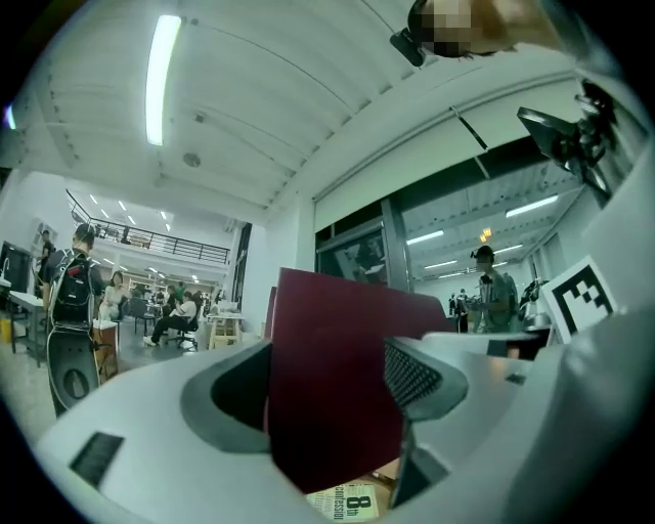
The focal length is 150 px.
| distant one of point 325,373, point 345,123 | point 345,123 |
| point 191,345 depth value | 2.1 m |
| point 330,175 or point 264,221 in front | point 330,175 |
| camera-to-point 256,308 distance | 2.2 m |
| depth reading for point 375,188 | 1.2 m |
